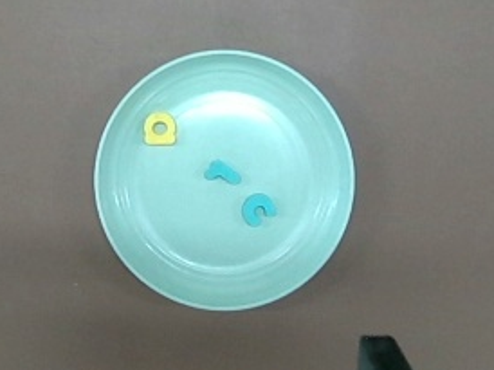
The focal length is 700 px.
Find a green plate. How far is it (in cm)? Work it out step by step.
Position in the image: (226, 215)
Edge pixels: (94, 180), (354, 180)
Size in the image = 354 - 94 = 260 px
True size ≈ 19.8 cm
Depth = focal length · true size / size in the image = 700 · 19.8 / 260 = 53.3 cm
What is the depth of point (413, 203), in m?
0.554
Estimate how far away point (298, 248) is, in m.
0.539
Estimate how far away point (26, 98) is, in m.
0.563
